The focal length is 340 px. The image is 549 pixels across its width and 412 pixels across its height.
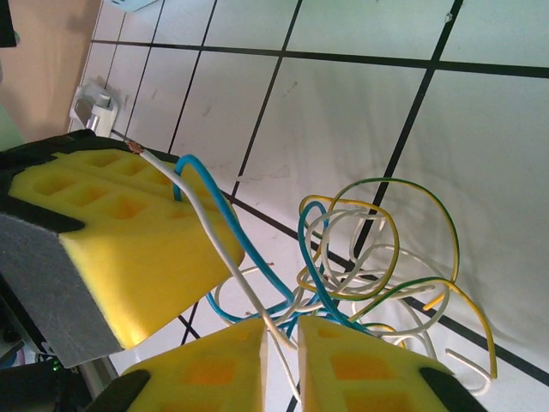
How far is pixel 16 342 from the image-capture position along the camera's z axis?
4.29 inches

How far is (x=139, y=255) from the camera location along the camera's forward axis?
0.078 metres

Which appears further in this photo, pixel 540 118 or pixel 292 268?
pixel 292 268

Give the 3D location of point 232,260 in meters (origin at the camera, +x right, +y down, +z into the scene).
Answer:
(-0.011, 0.013, 0.089)

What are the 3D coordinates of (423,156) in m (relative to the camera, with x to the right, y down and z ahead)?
(0.066, -0.023, 0.148)

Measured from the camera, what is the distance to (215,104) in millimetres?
259

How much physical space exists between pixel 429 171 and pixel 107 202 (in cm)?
12.6

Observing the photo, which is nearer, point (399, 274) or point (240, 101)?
point (399, 274)

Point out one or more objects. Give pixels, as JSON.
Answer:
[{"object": "white cable", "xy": [209, 227]}]

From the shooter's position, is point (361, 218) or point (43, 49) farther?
point (43, 49)

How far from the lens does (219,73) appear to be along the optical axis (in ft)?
0.853

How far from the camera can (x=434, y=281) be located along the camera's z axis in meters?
0.134

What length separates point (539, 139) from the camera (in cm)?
12.1

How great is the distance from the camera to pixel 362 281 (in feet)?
0.524

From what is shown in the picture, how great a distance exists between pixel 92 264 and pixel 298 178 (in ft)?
0.444

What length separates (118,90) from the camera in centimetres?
39.2

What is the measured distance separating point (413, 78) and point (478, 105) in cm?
3.3

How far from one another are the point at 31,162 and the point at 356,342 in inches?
4.16
